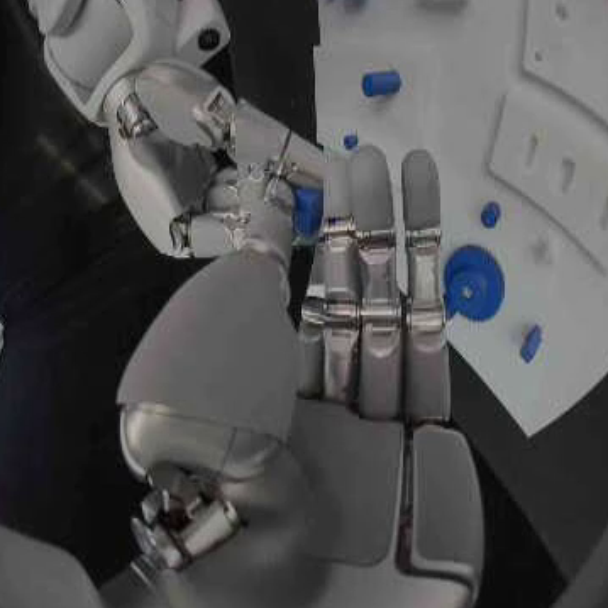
[request] does the camera sit more than 6.4 centimeters from pixel <490, 265>
[reply] Yes
[request] What depth does the camera see pixel <348, 100> at in centimetres?
[reply] About 20.8 centimeters
[request] Compute the depth of pixel <466, 239> in camera coordinates. I need it in centimetres.
[reply] About 18.0 centimeters
[request] Find the distance between pixel <473, 263> and the camera. I need it in centimetres.
[reply] About 17.3 centimeters
